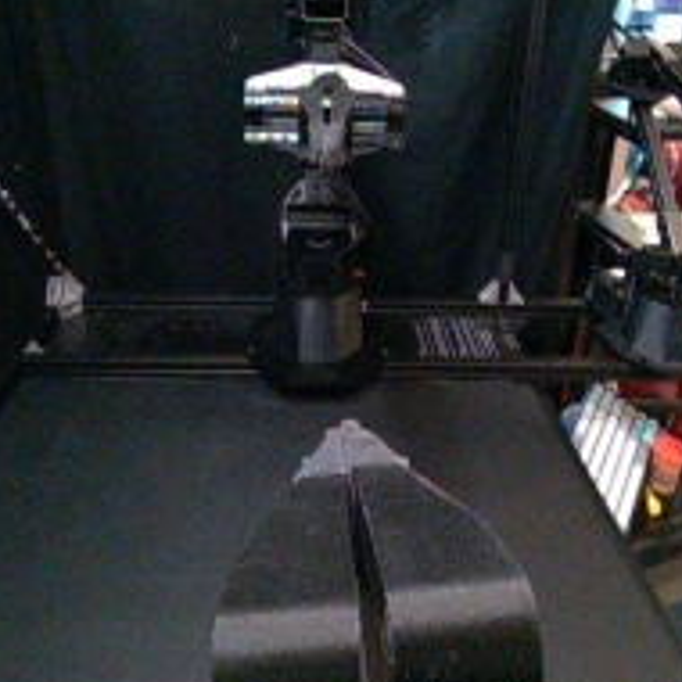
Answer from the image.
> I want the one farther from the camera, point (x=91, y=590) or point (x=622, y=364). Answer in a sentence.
The farther one is point (x=622, y=364).
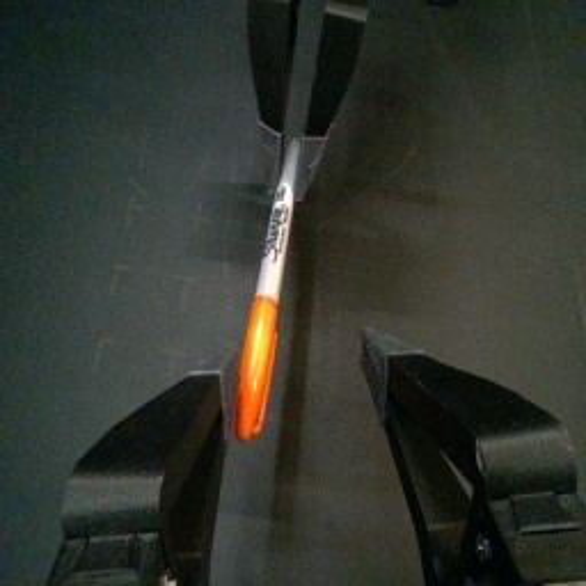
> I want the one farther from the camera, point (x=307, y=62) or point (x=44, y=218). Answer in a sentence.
The farther one is point (x=307, y=62).
